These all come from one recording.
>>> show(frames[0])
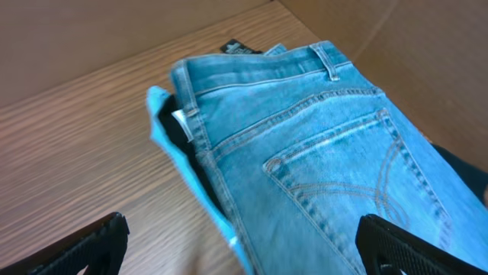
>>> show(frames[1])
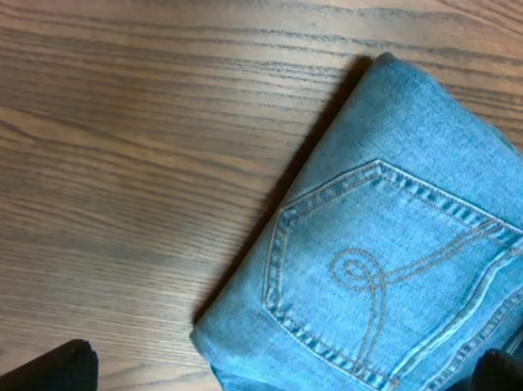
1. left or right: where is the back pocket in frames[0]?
Right
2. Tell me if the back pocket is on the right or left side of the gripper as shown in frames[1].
Right
